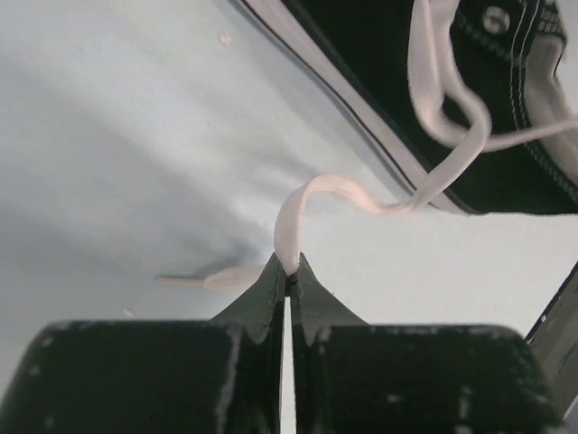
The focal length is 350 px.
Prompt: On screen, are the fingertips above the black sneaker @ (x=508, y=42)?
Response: no

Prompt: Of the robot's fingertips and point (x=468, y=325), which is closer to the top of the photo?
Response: the robot's fingertips

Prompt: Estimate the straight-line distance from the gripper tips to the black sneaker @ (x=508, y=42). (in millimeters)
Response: about 113 mm

